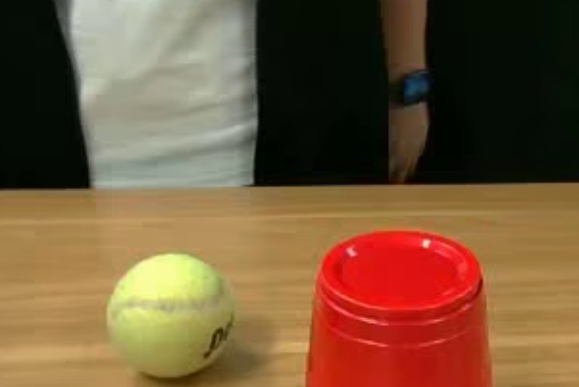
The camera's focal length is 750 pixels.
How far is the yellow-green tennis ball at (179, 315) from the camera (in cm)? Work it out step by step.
Actual span: about 6.3 cm
Opposite edges: (106, 315), (233, 315)
Span in the image = 233 - 106 = 127 px
Depth = focal length * actual span / span in the image = 750 * 6.3 / 127 = 37.2 cm
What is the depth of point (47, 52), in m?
0.62
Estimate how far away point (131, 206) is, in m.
0.60
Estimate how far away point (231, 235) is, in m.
0.56
